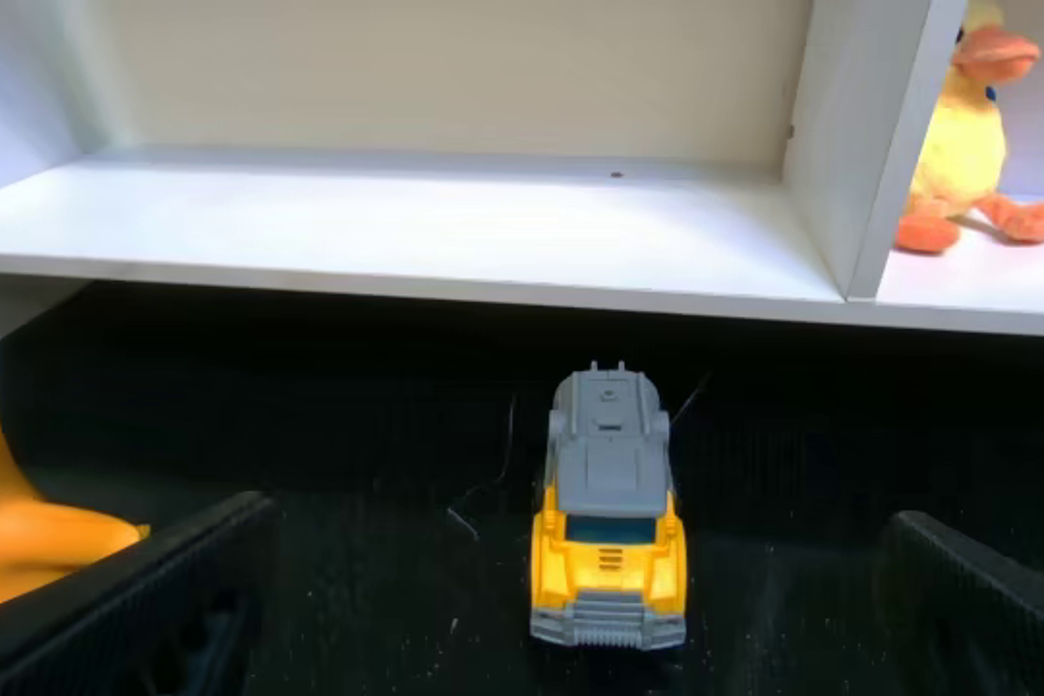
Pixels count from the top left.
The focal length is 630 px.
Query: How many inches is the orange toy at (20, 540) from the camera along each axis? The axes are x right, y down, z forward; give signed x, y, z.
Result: -6.5, 2.4, 7.7
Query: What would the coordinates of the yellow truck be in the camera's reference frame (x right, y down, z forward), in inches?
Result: 0.9, 2.9, 8.6
